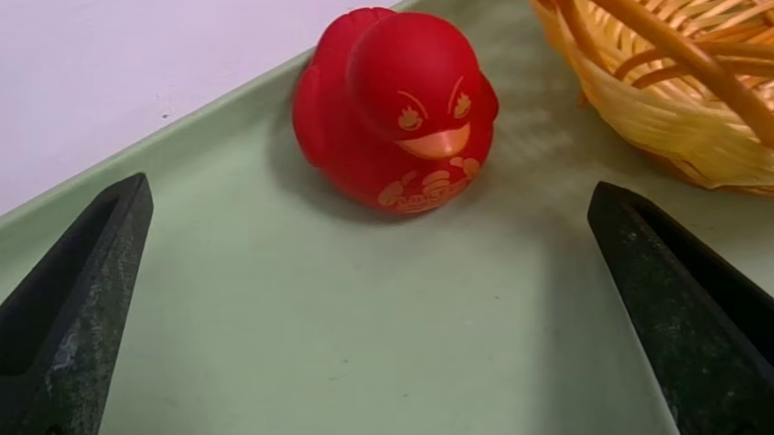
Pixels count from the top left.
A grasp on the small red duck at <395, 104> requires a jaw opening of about 4.5 cm.
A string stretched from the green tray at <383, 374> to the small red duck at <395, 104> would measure 5.4 cm.
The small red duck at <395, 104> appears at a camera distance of 11.3 cm.
